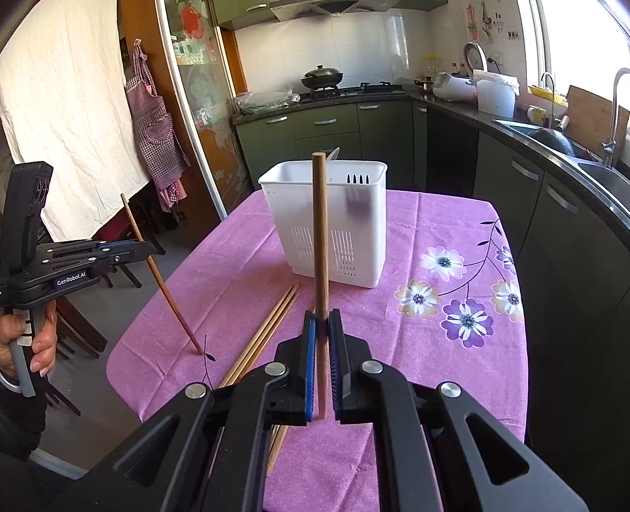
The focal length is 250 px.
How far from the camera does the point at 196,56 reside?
1.072 meters

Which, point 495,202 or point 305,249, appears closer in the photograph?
point 305,249

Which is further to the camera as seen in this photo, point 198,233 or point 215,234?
point 198,233

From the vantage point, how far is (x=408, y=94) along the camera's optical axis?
1433 mm

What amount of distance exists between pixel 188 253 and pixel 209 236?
4.904 feet

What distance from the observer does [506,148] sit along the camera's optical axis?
617 millimetres

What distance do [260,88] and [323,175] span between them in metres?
2.328

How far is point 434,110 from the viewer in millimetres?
1123

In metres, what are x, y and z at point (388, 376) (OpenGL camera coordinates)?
(0.024, -0.039, -0.073)

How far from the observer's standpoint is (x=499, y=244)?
348 millimetres

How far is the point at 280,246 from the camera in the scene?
0.449 metres

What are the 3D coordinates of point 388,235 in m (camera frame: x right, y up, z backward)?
(0.125, 0.035, -0.419)

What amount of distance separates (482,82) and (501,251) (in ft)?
3.383

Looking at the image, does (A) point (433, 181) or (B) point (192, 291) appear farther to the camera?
(A) point (433, 181)

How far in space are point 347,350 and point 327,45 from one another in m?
2.371

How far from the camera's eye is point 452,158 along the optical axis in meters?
1.088

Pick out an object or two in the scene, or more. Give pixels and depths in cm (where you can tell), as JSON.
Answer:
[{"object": "holder", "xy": [332, 222]}, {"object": "apron", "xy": [156, 127], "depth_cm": 102.6}]

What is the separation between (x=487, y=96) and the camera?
2.647 ft
